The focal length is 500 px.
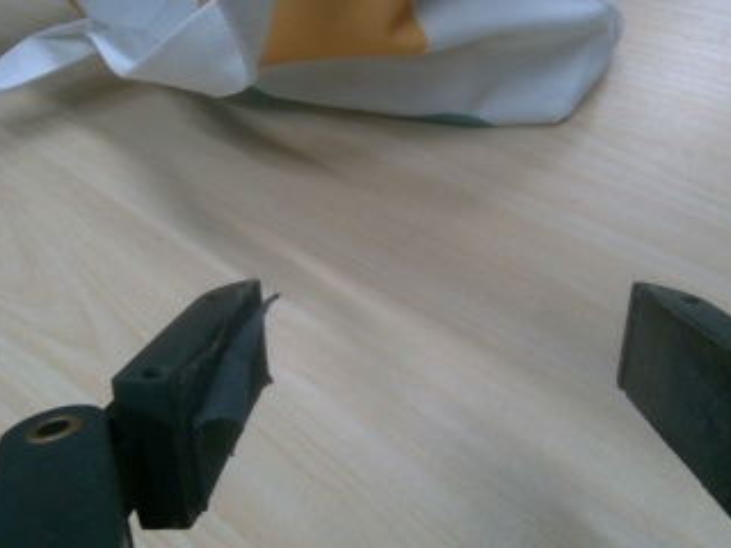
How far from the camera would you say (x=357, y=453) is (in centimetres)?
13.6

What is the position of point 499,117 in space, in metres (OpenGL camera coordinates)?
(0.058, 0.067, -0.209)

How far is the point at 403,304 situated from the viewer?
164 millimetres

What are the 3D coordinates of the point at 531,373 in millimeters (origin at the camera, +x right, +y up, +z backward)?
(49, -29, -143)

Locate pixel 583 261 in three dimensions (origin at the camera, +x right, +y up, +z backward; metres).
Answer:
(0.075, 0.004, -0.165)

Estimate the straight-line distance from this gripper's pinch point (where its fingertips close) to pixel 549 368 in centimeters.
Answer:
5.4

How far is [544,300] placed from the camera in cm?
15.8

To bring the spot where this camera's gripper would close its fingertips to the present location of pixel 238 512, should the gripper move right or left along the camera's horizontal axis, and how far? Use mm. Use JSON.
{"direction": "left", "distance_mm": 49}

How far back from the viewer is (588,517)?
0.386 ft

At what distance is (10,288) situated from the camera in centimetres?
19.4

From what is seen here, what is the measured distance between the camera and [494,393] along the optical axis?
0.461 feet

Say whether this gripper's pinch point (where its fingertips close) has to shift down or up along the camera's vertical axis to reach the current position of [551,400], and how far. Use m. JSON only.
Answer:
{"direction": "down", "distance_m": 0.029}

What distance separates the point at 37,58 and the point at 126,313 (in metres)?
0.165

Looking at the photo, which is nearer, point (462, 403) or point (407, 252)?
point (462, 403)

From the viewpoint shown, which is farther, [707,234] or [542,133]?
[542,133]

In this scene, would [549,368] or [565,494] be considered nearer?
[565,494]

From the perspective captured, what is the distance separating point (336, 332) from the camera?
0.161 metres

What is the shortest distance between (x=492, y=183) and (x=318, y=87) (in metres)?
0.086

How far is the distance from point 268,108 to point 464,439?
0.603 ft

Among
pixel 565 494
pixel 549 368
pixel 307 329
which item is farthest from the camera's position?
pixel 307 329

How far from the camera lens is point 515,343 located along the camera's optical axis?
0.149 metres

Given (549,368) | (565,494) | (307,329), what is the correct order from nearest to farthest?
(565,494) → (549,368) → (307,329)

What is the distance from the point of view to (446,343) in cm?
15.3

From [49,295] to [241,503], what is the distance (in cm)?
11.3

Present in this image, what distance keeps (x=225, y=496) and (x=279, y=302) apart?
63mm

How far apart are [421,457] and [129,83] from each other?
0.833 ft

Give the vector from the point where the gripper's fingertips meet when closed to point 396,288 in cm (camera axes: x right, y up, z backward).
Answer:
(-0.5, 0.1, -5.7)
